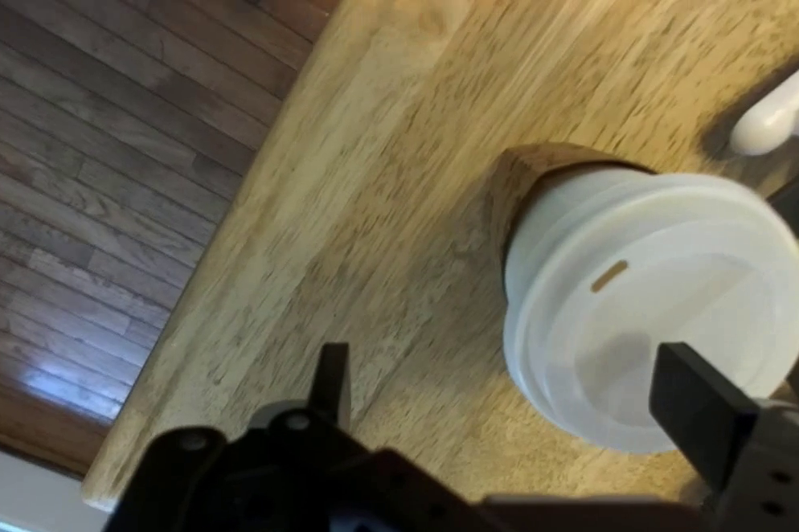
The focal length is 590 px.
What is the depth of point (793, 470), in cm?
9.3
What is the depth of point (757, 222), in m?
0.153
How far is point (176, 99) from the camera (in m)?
1.161
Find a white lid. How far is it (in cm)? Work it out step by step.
Location: (706, 290)
Endpoints: (546, 415), (776, 216)
Apparent size = √((776 - 546)² + (415 - 216)²) = 304 px
True size ≈ 8.3 cm
Depth = focal length × true size / apparent size = 590 × 8.3 / 304 = 16.1 cm
